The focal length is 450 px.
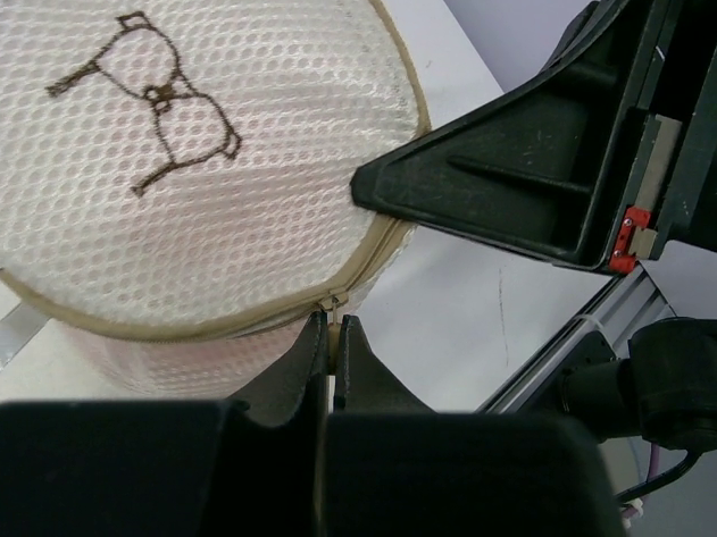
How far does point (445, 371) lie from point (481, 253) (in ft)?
0.447

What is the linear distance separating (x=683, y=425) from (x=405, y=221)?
0.888 ft

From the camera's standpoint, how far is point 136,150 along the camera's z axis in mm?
135

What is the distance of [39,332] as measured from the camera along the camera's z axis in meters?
0.231

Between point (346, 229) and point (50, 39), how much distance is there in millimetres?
111

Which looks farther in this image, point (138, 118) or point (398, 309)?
point (398, 309)

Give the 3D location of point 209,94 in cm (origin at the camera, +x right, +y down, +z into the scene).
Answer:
(-4.9, -5.7, 14.5)

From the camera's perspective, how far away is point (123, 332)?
0.126 m

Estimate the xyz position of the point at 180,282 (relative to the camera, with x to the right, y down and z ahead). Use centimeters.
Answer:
(-5.4, 0.4, 13.4)

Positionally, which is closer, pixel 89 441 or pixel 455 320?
pixel 89 441

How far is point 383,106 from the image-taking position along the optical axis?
0.165 m

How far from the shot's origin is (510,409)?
0.372m

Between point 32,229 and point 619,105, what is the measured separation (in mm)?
183

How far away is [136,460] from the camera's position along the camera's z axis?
31mm

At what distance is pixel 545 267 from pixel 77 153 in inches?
18.18

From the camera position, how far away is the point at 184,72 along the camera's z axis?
0.478ft

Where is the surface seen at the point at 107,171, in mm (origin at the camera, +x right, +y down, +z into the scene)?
(-75, -29, 132)

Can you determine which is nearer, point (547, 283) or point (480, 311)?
point (480, 311)

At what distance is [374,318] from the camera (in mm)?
345

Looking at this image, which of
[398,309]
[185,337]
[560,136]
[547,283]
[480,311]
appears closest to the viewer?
[185,337]

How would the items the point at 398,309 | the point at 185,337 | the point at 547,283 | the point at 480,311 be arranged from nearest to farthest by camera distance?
the point at 185,337 → the point at 398,309 → the point at 480,311 → the point at 547,283

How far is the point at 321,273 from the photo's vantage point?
148 millimetres

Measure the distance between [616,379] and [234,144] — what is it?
0.352 m
